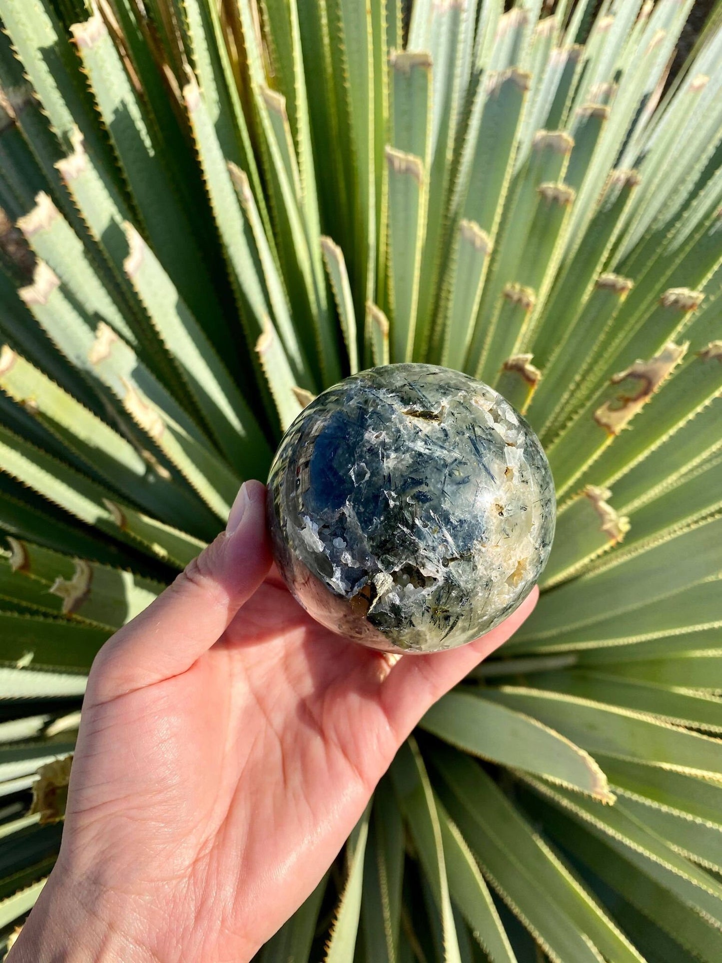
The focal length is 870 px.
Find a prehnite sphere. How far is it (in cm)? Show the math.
Position in the image: (409, 508)
Edges: (328, 390), (493, 627)
Size in the image = √((493 - 328)² + (627 - 390)²) = 289 px
Actual size ≈ 6.8 cm
Distance = focal length × actual size / size in the image = 870 × 6.8 / 289 = 20.5 cm
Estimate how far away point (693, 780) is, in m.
0.249
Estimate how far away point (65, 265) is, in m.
0.274
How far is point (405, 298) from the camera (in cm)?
29.0
